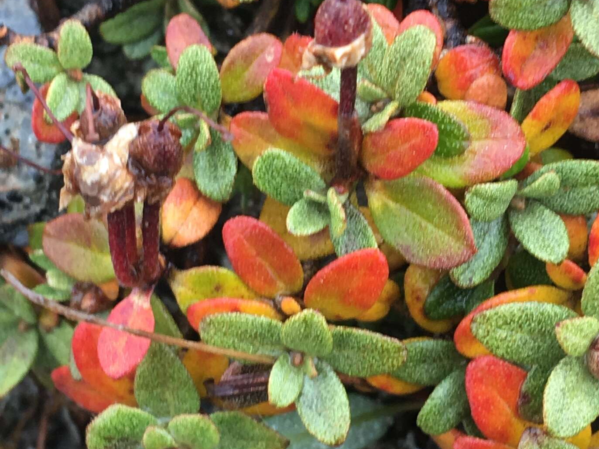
Question: What's the depth of the rosette of leaves located at (308,362) in this frame?
Answer: 140 mm

Question: Please report the distance between the lens and the green leaf with red edge located at (422,222).
Answer: 141 mm

Question: distance from camera to the red leaf located at (123,342)?
Answer: 147 mm

